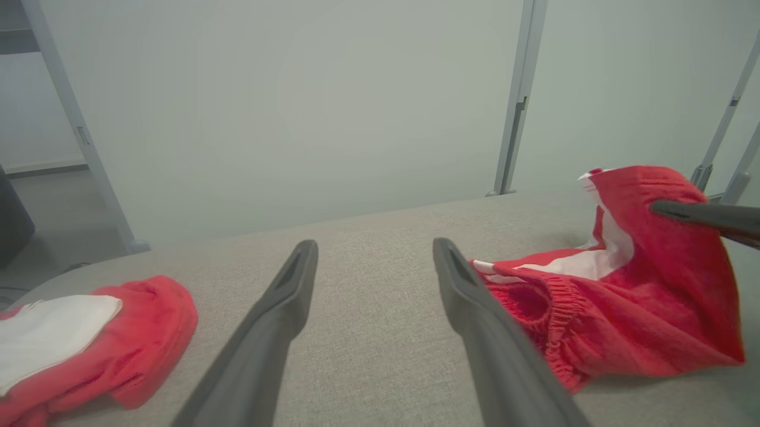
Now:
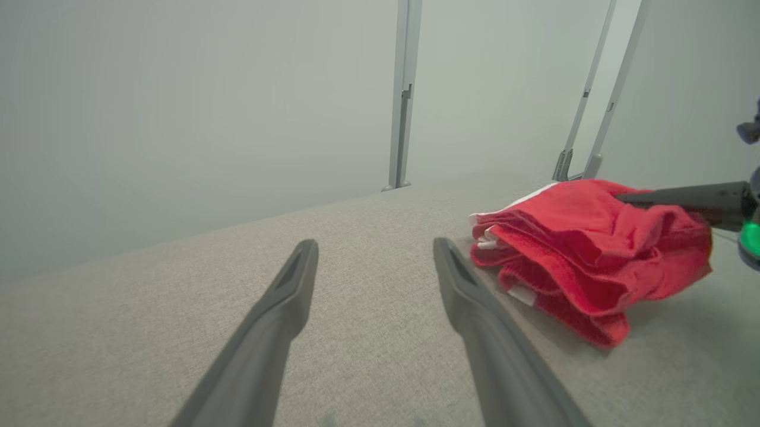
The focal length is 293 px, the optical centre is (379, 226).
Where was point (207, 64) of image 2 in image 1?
[358, 88]
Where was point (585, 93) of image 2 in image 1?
[733, 102]
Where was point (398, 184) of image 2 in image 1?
[502, 190]
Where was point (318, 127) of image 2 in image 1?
[436, 136]
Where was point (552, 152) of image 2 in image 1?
[685, 167]
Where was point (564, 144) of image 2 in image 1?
[702, 158]
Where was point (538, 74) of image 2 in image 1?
[672, 82]
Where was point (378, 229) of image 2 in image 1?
[491, 225]
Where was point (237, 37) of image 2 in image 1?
[382, 65]
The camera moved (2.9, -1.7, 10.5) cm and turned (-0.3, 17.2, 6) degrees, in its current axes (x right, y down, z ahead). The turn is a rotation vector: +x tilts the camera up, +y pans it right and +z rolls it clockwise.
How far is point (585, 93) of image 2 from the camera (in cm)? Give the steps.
Match in image 1: (733, 102)
Lens distortion: too large to triangulate
Depth by eye: about 119.2 cm
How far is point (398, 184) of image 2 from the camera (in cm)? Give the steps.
Match in image 1: (502, 190)
Lens distortion: small
With the camera's turn undone = (502, 190) rotated by (0.3, -17.2, -6) degrees = (404, 184)
Parallax in x = 404 - 398 = 6 px, too small to triangulate
Depth by eye: about 84.3 cm
